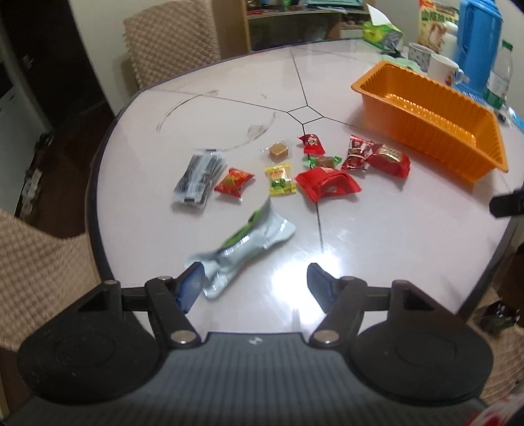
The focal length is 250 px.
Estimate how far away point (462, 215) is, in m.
0.24
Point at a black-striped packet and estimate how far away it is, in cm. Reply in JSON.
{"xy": [200, 175], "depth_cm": 28.9}
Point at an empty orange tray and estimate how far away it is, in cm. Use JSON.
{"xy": [426, 121], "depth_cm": 25.7}
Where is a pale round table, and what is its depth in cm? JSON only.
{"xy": [376, 229], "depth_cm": 25.0}
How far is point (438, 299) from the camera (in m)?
0.19
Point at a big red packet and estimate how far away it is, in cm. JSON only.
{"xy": [327, 185], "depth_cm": 26.4}
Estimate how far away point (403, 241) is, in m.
0.24
